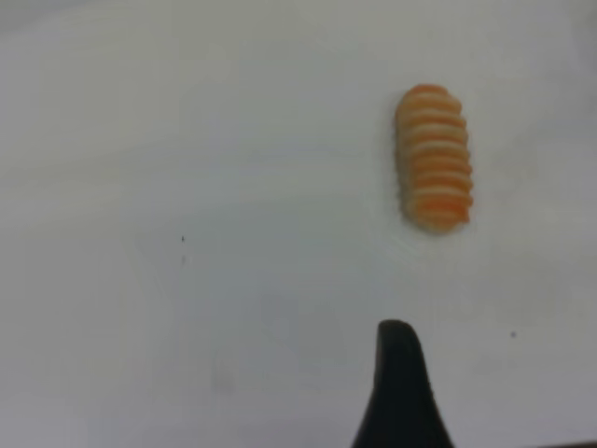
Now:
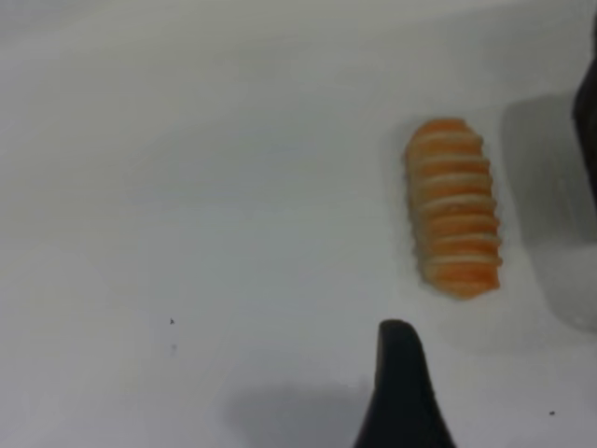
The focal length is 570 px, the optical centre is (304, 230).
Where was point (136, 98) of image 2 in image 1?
[165, 58]
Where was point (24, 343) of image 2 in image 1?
[45, 247]
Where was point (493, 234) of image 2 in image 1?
[467, 176]
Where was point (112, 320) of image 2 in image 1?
[126, 233]
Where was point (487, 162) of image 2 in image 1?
[464, 121]
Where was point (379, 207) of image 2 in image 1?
[370, 158]
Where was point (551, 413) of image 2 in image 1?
[512, 334]
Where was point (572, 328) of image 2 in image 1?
[534, 265]
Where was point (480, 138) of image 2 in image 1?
[459, 103]
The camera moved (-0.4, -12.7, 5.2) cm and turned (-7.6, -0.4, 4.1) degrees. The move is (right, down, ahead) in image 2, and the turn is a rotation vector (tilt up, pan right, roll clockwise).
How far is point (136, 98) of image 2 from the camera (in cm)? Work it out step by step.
Same point in image 1: (165, 58)
Lens distortion: small
With the camera's turn undone = (165, 58) rotated by (7.6, 0.4, -4.1) degrees = (147, -17)
Disparity in y = -17 - 98 = -115 px
Pixels from centre = -17 - 230 = -247 px
Depth = (focal length × move down - pixels from centre × move ahead) / disparity = (570 × (-12.7) - (-247) × 5.2) / (-115) = (-7239 - (-1284.4)) / (-115) = -5954.6 / (-115) = 51.8 cm
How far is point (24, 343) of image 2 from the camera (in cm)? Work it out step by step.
Same point in image 1: (45, 247)
Lens distortion: small
With the camera's turn undone = (45, 247) rotated by (7.6, 0.4, -4.1) degrees = (48, 190)
Disparity in y = 190 - 343 = -153 px
Pixels from centre = 190 - 230 = -40 px
Depth = (focal length × move down - pixels from centre × move ahead) / disparity = (570 × (-12.7) - (-40) × 5.2) / (-153) = (-7239 - (-208)) / (-153) = -7031 / (-153) = 46.0 cm
